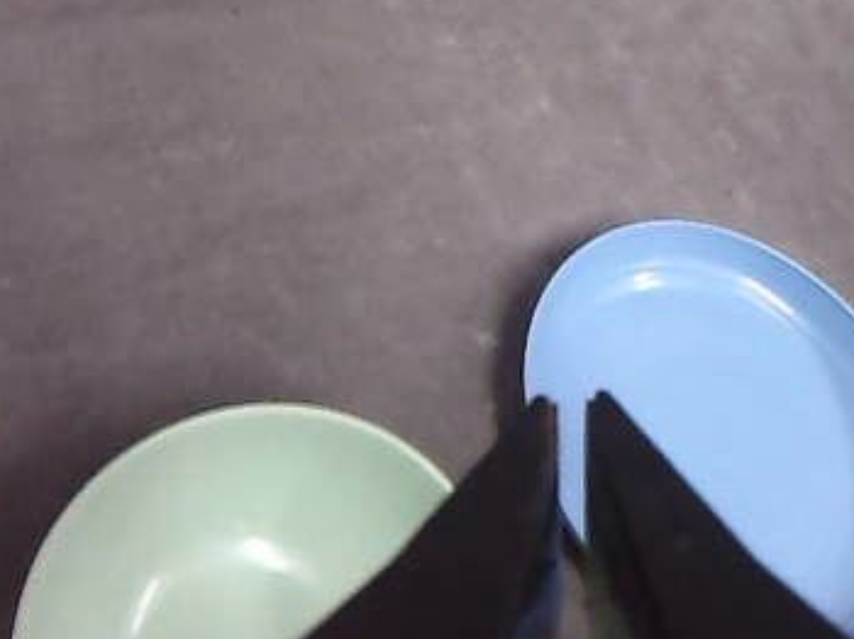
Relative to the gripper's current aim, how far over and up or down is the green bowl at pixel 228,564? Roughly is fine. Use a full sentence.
The end effector points straight at the green bowl at pixel 228,564 after shifting 0.12 m to the left and 0.18 m down.
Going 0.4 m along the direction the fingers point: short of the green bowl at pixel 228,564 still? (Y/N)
N.
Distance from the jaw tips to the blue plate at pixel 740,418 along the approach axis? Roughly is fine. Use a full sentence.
The remaining forward travel before the fingers are even with the blue plate at pixel 740,418 is 0.31 m.
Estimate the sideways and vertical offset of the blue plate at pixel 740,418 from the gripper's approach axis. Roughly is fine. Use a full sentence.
To center the blue plate at pixel 740,418 on the tool axis, the gripper moves 0.07 m to the right and 0.20 m down.
